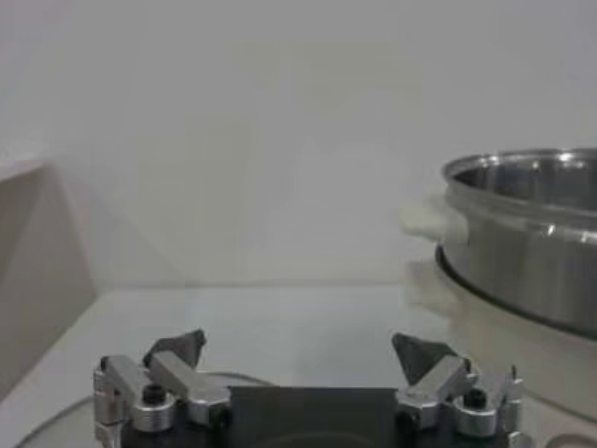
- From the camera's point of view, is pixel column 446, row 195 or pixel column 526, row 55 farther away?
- Pixel column 526, row 55
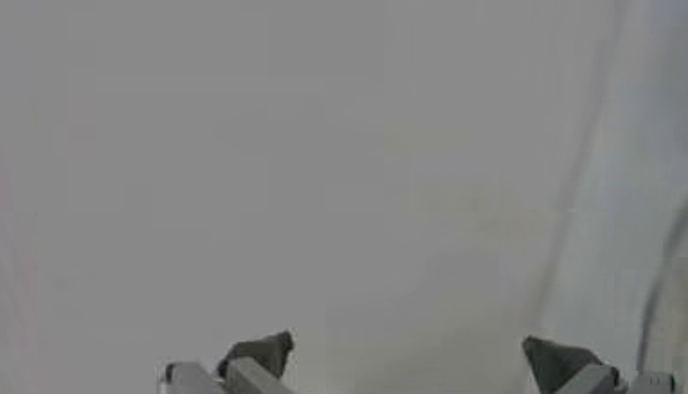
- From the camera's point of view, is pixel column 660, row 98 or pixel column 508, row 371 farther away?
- Pixel column 508, row 371
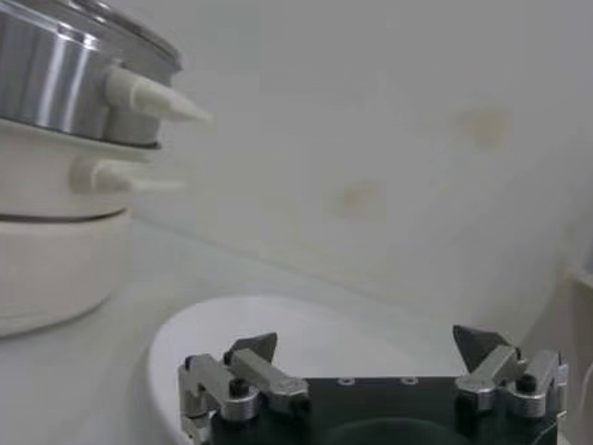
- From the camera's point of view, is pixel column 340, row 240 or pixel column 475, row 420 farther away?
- Pixel column 340, row 240
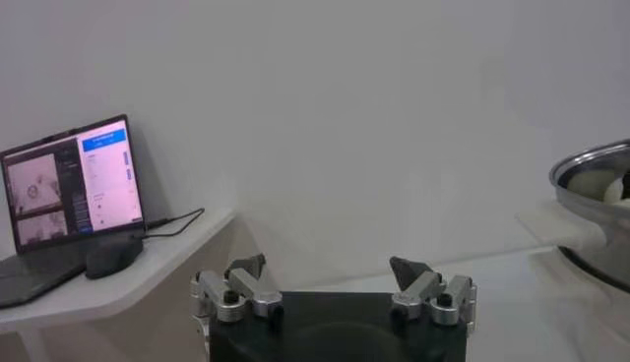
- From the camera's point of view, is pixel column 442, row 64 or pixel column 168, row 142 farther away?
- Pixel column 168, row 142
